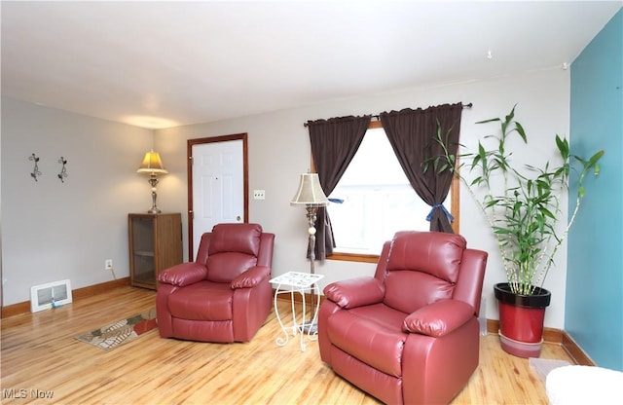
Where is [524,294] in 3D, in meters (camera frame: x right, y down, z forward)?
(1.62, 0.70, 2.30)

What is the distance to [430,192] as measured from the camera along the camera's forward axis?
2.89 metres

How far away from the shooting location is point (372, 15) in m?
1.80

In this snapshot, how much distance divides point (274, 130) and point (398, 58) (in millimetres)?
1781

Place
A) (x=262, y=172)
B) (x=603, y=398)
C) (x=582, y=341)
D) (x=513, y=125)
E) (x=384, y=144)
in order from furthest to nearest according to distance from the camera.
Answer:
1. (x=262, y=172)
2. (x=384, y=144)
3. (x=513, y=125)
4. (x=582, y=341)
5. (x=603, y=398)

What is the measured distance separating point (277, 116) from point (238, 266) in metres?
1.85

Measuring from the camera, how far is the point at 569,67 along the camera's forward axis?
8.16 feet

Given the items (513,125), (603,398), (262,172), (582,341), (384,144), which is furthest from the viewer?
(262,172)

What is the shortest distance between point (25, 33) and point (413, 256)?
303cm

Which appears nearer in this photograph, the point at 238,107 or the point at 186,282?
the point at 186,282

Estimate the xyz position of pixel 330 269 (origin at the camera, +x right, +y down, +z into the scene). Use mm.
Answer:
(214, 751, 3400)

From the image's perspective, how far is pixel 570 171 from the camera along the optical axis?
7.98 feet

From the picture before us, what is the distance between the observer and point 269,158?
12.3 ft

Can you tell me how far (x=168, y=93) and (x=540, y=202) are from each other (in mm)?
3494

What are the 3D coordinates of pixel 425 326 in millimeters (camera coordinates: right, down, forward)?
(610, 662, 1609)

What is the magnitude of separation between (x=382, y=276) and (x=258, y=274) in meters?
1.09

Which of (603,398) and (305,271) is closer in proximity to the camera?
(603,398)

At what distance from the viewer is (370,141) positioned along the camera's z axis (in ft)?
10.7

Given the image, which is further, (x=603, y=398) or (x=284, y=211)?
(x=284, y=211)

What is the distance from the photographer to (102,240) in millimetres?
4066

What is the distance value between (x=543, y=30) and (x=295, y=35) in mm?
1635

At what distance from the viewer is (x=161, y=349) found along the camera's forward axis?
2.52 m

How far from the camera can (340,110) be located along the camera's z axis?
132 inches
